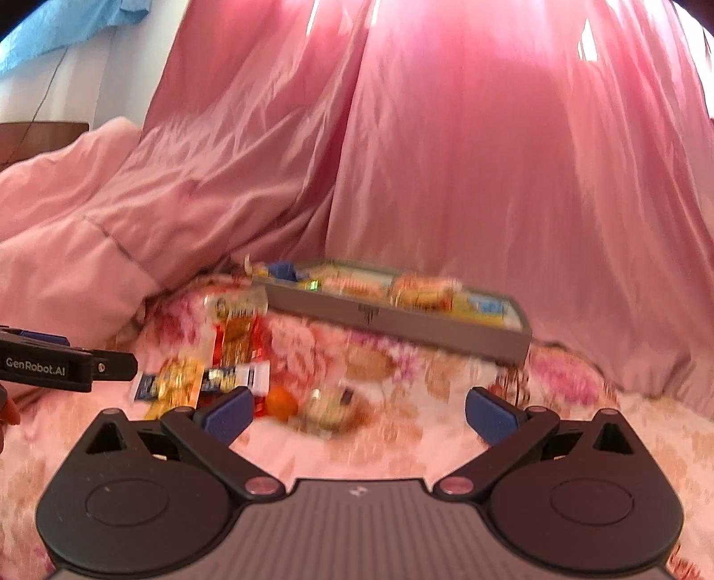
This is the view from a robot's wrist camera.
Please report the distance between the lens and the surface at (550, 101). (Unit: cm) 47.1 centimeters
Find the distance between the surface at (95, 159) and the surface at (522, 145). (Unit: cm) 88.4 centimeters
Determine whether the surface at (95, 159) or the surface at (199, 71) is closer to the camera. the surface at (95, 159)
